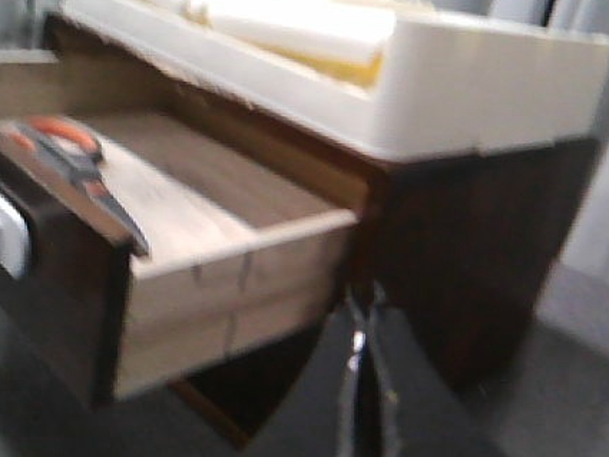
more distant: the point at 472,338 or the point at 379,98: point at 472,338
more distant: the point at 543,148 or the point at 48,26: point at 48,26
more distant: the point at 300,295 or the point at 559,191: point at 559,191
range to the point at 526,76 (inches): 15.5
